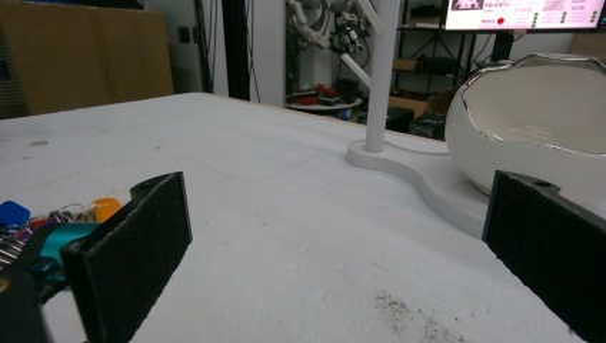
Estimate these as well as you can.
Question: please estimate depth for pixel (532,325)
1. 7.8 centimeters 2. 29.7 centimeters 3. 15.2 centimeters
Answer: 3. 15.2 centimeters

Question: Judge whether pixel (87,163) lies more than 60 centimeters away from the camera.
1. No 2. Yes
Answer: 1. No

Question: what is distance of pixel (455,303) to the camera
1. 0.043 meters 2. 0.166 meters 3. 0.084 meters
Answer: 2. 0.166 meters

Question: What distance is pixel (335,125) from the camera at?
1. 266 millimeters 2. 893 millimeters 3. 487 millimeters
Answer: 3. 487 millimeters

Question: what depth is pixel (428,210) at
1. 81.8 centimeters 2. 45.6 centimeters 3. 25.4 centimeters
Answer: 3. 25.4 centimeters

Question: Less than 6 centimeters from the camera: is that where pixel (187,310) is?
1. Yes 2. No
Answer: 2. No

